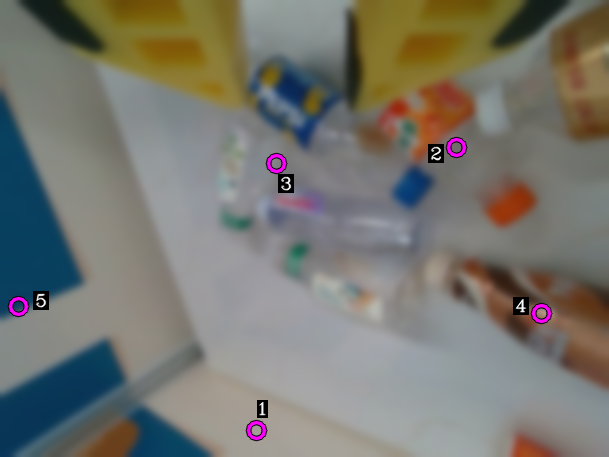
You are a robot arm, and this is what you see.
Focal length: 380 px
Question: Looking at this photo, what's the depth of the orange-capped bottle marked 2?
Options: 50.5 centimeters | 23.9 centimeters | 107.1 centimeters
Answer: 23.9 centimeters

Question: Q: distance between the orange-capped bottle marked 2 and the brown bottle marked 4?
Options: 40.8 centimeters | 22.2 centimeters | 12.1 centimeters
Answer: 12.1 centimeters

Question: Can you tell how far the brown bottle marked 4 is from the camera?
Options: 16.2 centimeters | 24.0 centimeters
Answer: 24.0 centimeters

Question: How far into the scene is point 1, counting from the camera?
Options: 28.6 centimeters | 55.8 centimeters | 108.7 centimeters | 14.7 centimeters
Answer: 55.8 centimeters

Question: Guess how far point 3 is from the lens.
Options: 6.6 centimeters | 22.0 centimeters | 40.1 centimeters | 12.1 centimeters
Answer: 40.1 centimeters

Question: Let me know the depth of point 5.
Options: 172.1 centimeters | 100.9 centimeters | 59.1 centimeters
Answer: 59.1 centimeters

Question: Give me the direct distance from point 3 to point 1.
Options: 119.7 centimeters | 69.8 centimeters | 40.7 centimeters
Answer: 40.7 centimeters

